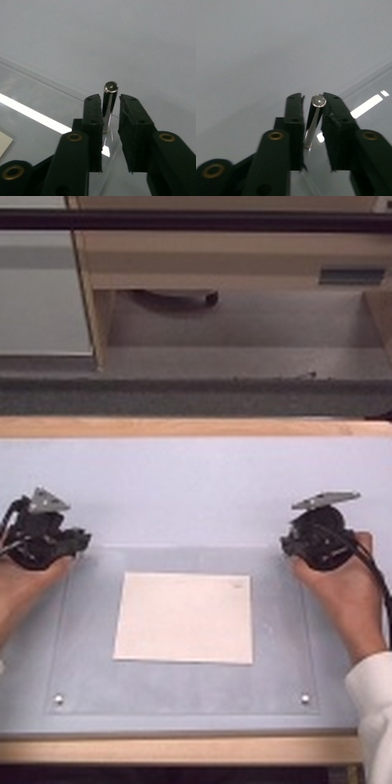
**How much farther into the scene does the spot at pixel (x=51, y=16) lie than the spot at pixel (x=94, y=144)?**
11.4 cm

**Does the spot at pixel (x=130, y=125) sit beyond the 12 cm mark from the camera?**
No

**Could you estimate how far the spot at pixel (x=171, y=101) is from the camera?**
14.5 cm

**Which has the lower depth value, the spot at pixel (x=59, y=78) or the spot at pixel (x=101, y=34)?**
The spot at pixel (x=59, y=78)

**What depth does the camera see the spot at pixel (x=159, y=67) at?**
16.0 cm

**how far apart the spot at pixel (x=94, y=144) and the spot at pixel (x=159, y=67)**
11.4 cm

